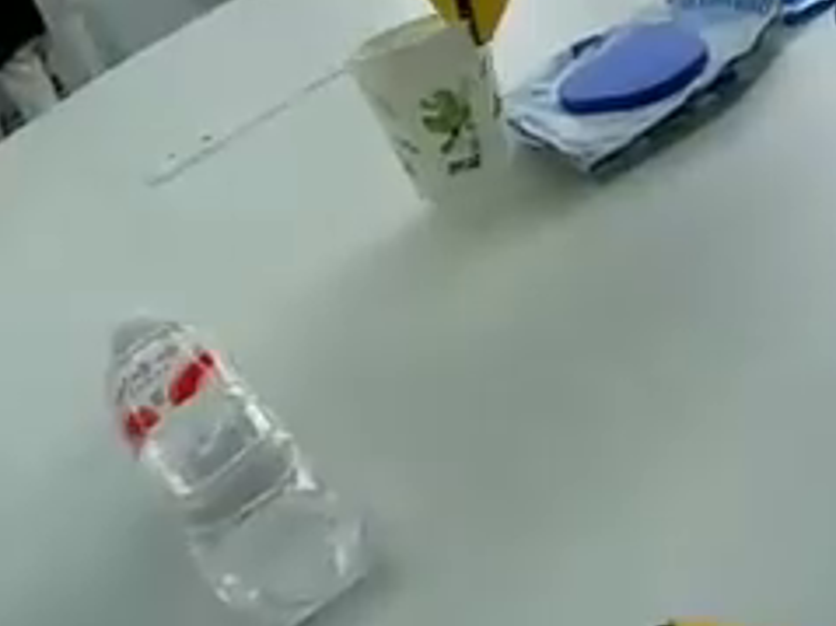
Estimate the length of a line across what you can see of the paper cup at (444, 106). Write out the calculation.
Physical span ≈ 5.8 cm
Endpoints: (386, 139), (493, 79)
Span in pixels = sqrt((493 - 386)^2 + (139 - 79)^2) = 123 px
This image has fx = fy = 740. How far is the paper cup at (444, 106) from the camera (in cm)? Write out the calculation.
Distance from the camera = focal length * physical span / span in pixels = 740 * 5.8 / 123 = 34.9 cm
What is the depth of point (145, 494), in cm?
30.8
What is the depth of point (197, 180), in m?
0.558
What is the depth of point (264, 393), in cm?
32.8
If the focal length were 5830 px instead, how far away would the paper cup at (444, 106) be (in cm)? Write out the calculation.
Distance from the camera = focal length * physical span / span in pixels = 5830 * 5.8 / 123 = 274.9 cm
